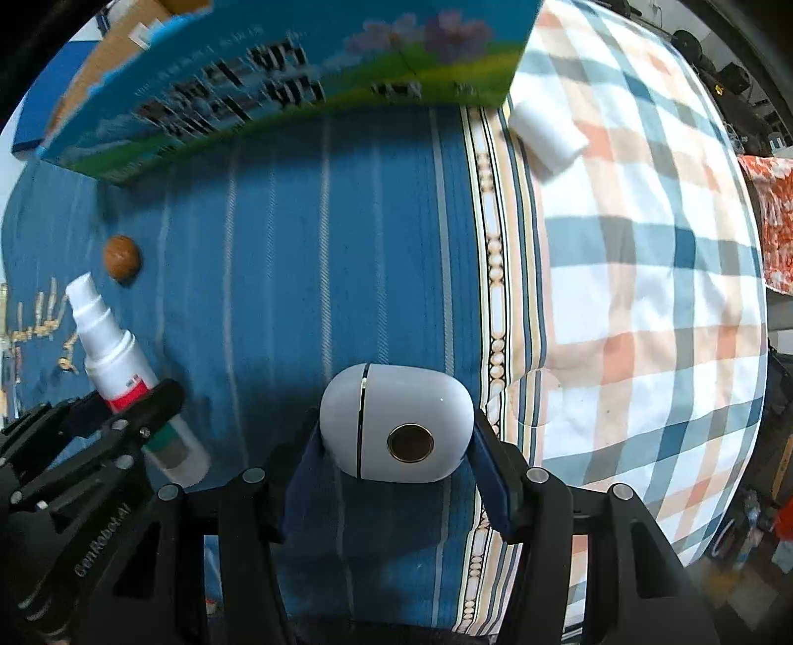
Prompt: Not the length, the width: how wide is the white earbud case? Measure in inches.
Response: about 2 inches

